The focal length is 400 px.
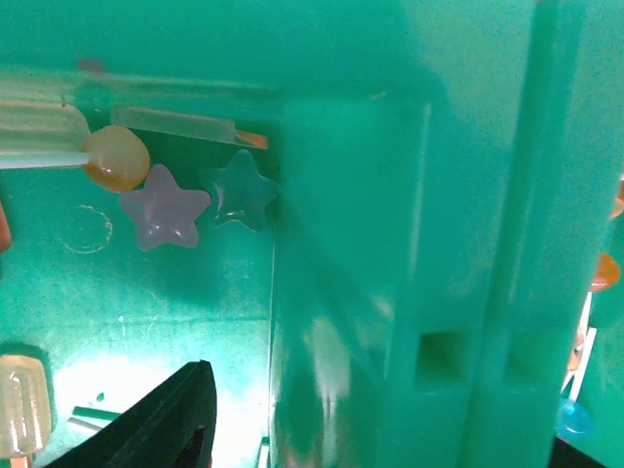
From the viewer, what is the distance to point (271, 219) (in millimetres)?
105

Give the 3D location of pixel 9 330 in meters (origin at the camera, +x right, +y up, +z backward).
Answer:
(-0.075, -0.024, -0.097)

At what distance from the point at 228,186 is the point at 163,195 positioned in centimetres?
1.6

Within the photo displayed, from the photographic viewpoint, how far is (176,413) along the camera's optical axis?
6.9 cm

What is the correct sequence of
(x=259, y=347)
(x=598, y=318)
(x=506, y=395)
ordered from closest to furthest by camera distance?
1. (x=506, y=395)
2. (x=259, y=347)
3. (x=598, y=318)

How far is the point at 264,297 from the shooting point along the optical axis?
11.0 cm

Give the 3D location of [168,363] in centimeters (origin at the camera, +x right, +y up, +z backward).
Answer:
(-4.0, -3.6, -10.8)

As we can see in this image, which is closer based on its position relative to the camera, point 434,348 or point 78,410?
point 434,348

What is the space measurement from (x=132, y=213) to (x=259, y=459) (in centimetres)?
8.5

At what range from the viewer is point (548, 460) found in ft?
0.16

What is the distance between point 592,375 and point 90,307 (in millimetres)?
173

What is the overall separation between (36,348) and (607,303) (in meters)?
0.18

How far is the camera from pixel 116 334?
0.10 m

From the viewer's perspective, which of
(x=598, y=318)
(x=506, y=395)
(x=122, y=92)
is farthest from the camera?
(x=598, y=318)

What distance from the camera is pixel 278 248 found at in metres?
0.10

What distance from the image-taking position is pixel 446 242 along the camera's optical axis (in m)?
0.05

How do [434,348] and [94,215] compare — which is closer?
[434,348]

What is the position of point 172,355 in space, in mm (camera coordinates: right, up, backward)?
(-38, -33, -108)

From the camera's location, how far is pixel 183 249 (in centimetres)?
10.2

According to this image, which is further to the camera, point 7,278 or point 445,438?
point 7,278

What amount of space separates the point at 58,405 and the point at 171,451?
5.5 centimetres

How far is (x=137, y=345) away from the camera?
10.5 centimetres

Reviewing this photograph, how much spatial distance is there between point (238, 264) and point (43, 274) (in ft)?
0.15
